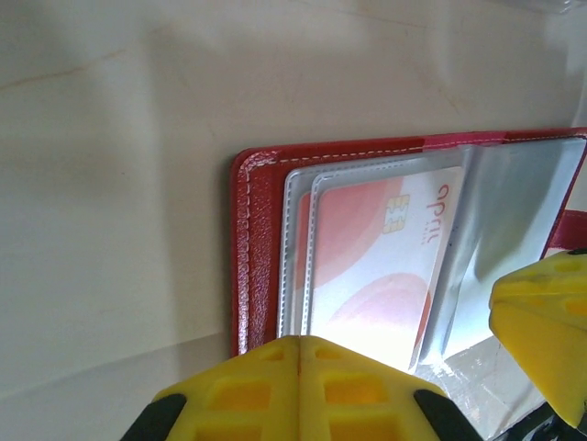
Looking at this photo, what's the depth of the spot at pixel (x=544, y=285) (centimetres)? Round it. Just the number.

14

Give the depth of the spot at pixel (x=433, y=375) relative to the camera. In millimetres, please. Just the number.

177

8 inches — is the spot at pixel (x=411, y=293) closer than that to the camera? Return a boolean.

true

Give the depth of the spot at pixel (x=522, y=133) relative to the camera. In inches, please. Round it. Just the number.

5

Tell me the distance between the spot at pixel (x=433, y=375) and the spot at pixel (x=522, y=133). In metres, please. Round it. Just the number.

0.12

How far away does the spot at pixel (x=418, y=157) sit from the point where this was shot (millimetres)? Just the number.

105

